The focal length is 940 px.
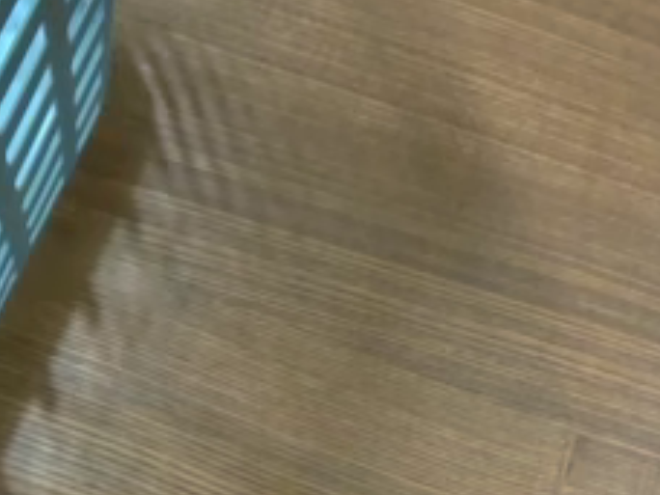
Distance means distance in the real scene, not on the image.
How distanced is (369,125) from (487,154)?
0.053 metres

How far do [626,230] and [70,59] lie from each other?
252 mm

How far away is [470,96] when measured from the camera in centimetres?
41.3

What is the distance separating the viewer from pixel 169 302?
0.372m

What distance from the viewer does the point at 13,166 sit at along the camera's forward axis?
0.812 ft

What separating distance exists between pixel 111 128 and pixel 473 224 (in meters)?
0.156

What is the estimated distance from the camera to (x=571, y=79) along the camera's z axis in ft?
1.386

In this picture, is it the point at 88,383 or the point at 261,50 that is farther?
the point at 261,50

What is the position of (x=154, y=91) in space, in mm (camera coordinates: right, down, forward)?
(-73, -66, 395)

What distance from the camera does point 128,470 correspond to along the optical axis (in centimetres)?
35.3

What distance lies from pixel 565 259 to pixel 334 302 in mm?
102

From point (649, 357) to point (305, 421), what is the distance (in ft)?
0.484

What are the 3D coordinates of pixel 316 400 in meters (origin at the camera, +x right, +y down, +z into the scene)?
(-0.005, 0.060, 0.370)

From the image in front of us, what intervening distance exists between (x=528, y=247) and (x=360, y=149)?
0.083 metres

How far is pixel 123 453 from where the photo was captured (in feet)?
1.163

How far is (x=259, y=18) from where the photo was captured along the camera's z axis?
1.344 feet

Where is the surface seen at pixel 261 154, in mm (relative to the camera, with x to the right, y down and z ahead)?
(-28, -39, 394)

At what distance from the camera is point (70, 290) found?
36.8cm

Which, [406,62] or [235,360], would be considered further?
[406,62]

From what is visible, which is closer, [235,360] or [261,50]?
[235,360]

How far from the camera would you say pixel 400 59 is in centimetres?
41.4
